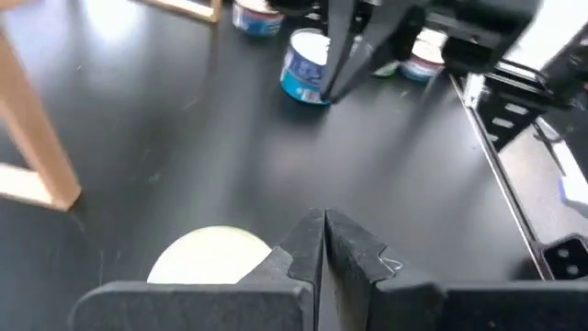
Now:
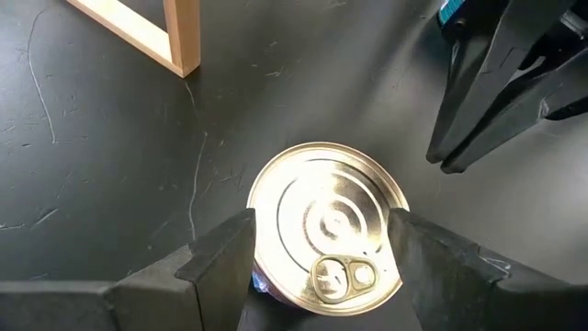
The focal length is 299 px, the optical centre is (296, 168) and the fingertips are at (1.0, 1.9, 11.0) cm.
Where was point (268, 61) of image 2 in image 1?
[147, 167]
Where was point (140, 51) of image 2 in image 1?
[15, 202]
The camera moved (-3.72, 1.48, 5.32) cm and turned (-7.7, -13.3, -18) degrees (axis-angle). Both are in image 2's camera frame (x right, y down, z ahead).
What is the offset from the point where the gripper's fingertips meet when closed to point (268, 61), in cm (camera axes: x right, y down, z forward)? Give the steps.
In image 1: (147, 167)
Lens distortion: small
Corrected for the turn = (147, 167) rotated by (7.7, 13.3, 18) degrees = (236, 96)
Parallax in y = 96 - 61 = 35 px
Pixels from centre = 96 - 168 = -72 px
Depth = (focal length * move down - pixels from centre * move ahead) / parallax = (299 * 1.48 - (-72) * 5.32) / 35 = (442.52 - (-383.04)) / 35 = 825.56 / 35 = 23.6 cm
Right of the camera = (x - centre x) * depth / focal length = (268 - 296) * 23.6 / 299 = -2.2 cm
Down from the camera = (y - centre y) * depth / focal length = (61 - 168) * 23.6 / 299 = -8.4 cm
Offset = (right, down, depth) - fingertips = (-2.2, -8.4, 23.6) - (1.0, 1.9, 11.0) = (-3.2, -10.3, 12.6) cm
Between the fingers? no
